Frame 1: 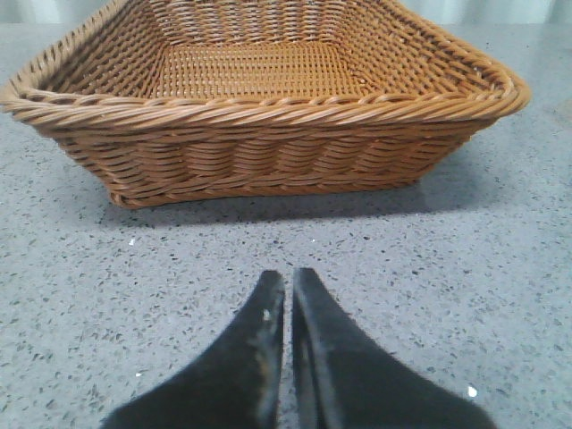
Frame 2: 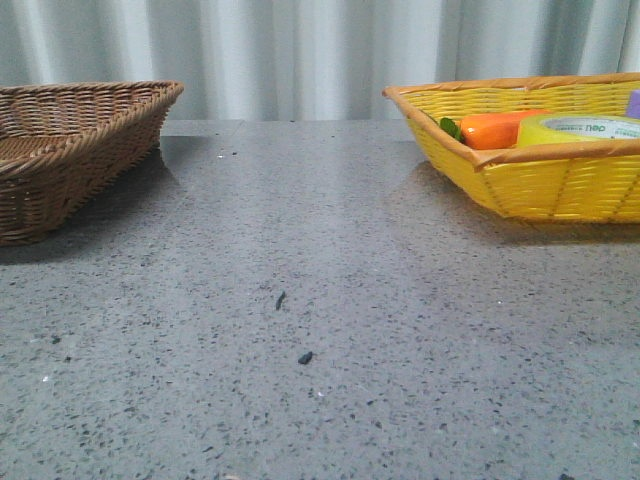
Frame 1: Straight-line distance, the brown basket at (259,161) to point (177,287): 7.1 cm.
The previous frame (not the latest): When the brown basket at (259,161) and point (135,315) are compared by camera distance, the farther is the brown basket at (259,161).
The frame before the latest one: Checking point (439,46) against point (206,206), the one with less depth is point (206,206).
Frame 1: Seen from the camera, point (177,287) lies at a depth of 18.4 cm.
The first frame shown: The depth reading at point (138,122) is 17.4 cm.
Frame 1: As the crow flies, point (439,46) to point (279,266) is 18.0 cm.
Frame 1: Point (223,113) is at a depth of 17.9 cm.
